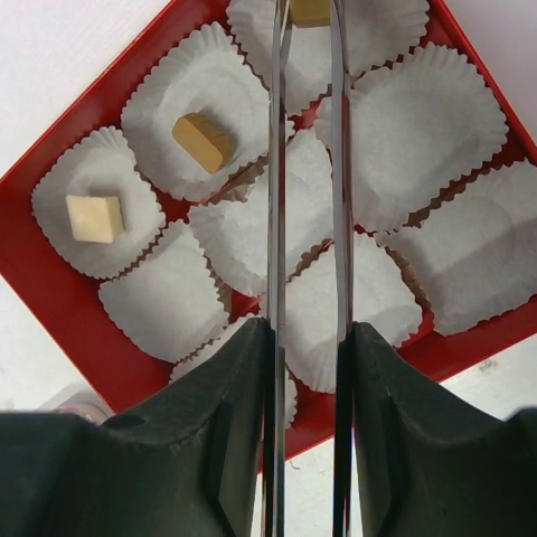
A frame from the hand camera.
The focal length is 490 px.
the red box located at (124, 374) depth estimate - 277 mm
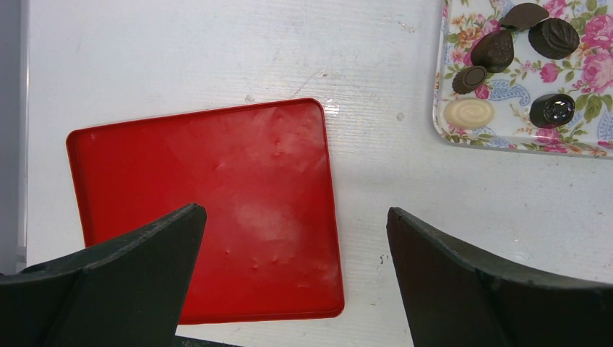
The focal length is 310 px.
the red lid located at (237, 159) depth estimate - 294 mm
